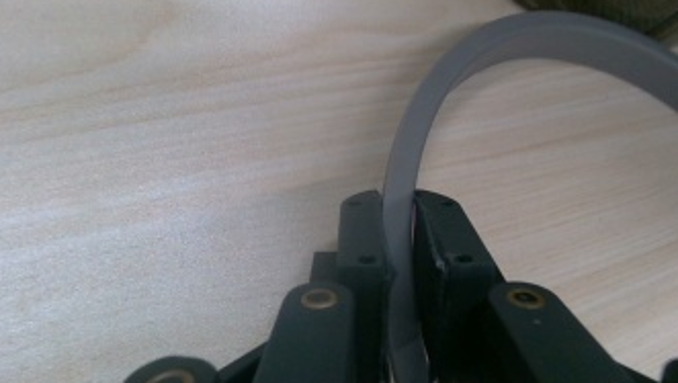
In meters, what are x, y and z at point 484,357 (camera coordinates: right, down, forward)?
(0.025, 0.028, 0.074)

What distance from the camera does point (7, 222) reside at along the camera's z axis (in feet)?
0.314

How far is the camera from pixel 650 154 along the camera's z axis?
0.172 meters

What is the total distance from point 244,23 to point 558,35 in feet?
0.375

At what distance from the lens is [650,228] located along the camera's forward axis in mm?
156

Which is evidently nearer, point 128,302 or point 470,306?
point 470,306

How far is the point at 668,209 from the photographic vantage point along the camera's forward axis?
0.537 ft

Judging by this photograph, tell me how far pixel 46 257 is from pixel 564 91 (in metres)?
0.175

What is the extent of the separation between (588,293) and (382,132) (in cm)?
8.3

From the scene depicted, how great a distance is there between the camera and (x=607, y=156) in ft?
0.536

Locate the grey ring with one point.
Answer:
[576, 68]

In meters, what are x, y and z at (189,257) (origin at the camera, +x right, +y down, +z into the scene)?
(-0.035, 0.015, 0.104)

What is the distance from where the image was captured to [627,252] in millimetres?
149

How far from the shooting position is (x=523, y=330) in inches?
2.42

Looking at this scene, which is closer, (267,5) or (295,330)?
(295,330)

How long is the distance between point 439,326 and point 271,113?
0.076m

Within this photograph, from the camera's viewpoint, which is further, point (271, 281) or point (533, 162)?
point (533, 162)

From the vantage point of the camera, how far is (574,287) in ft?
0.445
